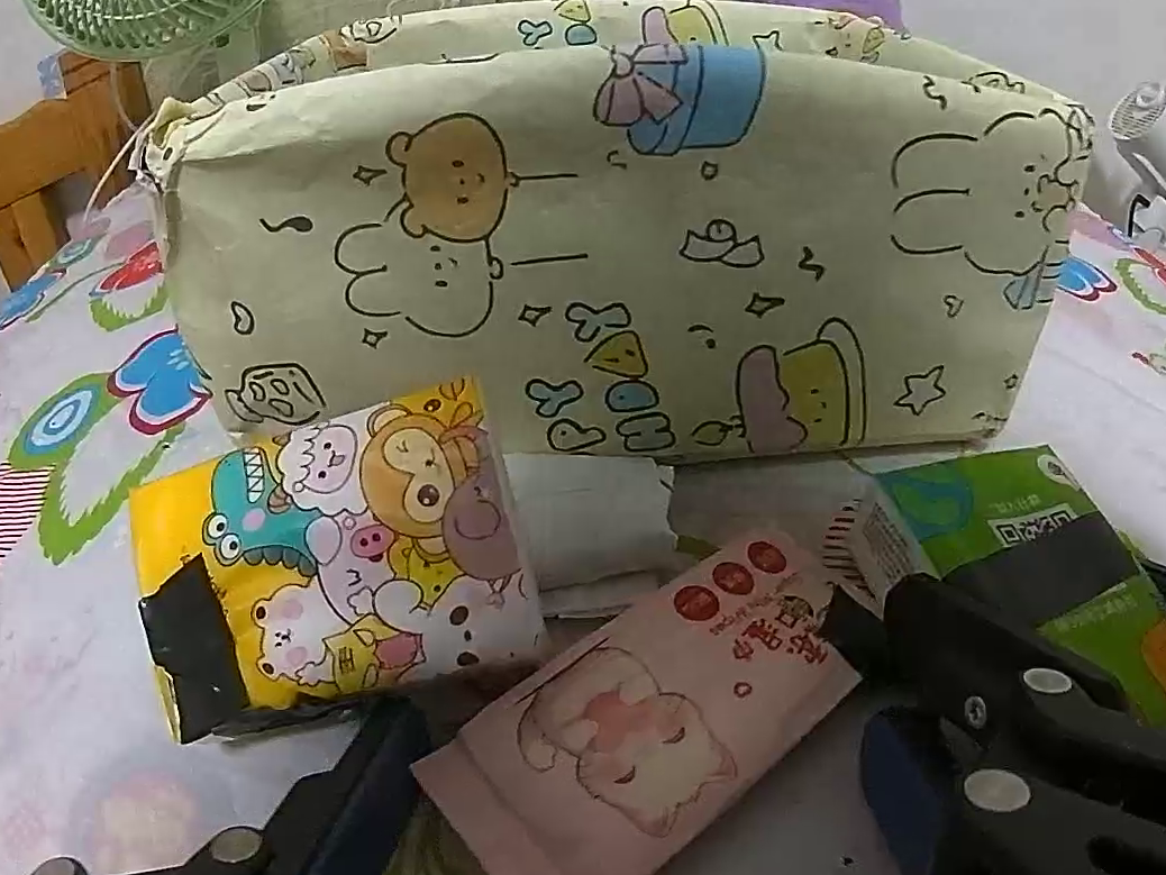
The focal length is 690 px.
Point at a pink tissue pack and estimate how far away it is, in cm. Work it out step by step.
Position in the image: (634, 729)
Edges: (586, 638), (727, 810)
Size in the image = √((727 − 586)² + (810 − 638)²) = 222 px
Real size ≈ 3.9 cm
Distance from the camera = focal length × real size ÷ size in the image = 690 × 3.9 ÷ 222 = 12.1 cm
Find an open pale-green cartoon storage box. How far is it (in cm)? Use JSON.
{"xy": [634, 212], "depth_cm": 11.5}
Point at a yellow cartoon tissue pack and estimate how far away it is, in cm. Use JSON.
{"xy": [342, 571], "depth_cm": 10.7}
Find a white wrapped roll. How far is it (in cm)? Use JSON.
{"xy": [600, 526], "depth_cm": 13.7}
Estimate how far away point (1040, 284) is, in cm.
13.6
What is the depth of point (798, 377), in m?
0.147
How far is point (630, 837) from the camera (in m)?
0.102
